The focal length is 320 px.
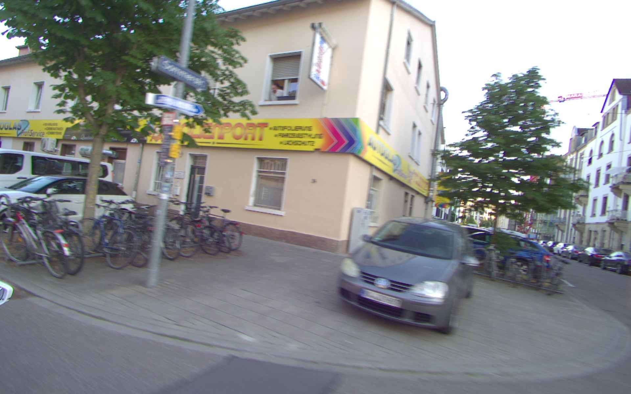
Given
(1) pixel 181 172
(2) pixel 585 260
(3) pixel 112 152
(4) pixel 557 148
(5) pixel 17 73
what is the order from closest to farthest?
1. (4) pixel 557 148
2. (1) pixel 181 172
3. (3) pixel 112 152
4. (5) pixel 17 73
5. (2) pixel 585 260

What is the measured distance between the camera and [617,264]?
21.6 meters

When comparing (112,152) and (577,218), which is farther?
(577,218)

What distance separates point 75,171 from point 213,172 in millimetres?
4334

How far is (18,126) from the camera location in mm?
19535

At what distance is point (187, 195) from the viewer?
1311 centimetres

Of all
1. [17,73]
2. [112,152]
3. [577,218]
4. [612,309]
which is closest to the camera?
[612,309]

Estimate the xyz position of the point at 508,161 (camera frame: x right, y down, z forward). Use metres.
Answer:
(6.52, -1.46, 11.05)

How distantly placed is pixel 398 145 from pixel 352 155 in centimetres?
539

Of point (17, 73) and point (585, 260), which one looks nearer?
point (17, 73)

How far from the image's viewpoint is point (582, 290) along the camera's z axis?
36.9ft

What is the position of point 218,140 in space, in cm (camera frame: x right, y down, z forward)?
(-364, -236, 1204)

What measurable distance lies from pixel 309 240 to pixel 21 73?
75.3ft

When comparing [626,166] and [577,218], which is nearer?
[626,166]

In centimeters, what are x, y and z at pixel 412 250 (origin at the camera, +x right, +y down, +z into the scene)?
(159, 71, 537)

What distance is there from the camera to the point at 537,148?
34.0 feet

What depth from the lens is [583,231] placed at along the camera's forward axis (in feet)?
137

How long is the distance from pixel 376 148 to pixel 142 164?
33.3 ft

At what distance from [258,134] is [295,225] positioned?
133 inches

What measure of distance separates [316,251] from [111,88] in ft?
20.8

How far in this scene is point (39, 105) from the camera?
19.5 metres

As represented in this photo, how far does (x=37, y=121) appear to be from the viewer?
18890mm

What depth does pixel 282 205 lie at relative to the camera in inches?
422
